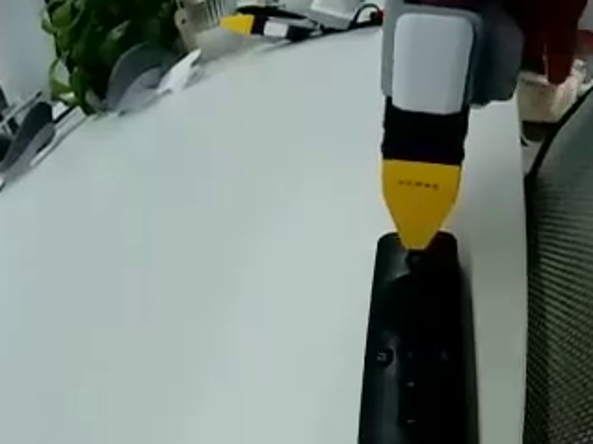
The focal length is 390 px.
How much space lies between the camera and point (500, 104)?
283mm

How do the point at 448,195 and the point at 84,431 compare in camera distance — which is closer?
the point at 448,195

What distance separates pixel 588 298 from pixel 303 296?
0.12 m

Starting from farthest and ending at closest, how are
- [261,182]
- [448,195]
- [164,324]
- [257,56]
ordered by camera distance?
[257,56] → [261,182] → [164,324] → [448,195]

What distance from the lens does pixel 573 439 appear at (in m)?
0.09

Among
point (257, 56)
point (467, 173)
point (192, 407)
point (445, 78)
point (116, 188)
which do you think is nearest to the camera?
point (445, 78)

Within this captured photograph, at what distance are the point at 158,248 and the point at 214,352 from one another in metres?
0.10

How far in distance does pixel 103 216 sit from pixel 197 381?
20.4 centimetres

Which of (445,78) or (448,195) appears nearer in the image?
(445,78)

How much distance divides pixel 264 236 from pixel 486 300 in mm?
123

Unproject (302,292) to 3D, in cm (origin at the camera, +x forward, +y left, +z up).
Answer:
(18.2, -0.3, -3.3)

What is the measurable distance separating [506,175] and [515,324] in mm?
109

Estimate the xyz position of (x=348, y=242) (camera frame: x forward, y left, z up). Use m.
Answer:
(0.199, -0.027, -0.011)

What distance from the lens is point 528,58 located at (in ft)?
0.40

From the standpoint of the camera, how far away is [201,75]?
539 mm

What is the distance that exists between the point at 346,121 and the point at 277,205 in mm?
104

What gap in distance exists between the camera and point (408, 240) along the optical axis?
15.0 centimetres

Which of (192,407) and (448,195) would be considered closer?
(448,195)

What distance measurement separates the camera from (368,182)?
0.767ft

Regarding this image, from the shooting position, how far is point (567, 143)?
16.9 centimetres

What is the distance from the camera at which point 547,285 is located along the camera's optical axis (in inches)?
5.65

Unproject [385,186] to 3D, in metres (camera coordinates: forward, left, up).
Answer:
(0.137, -0.031, 0.013)

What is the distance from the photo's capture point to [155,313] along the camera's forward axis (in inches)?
7.99
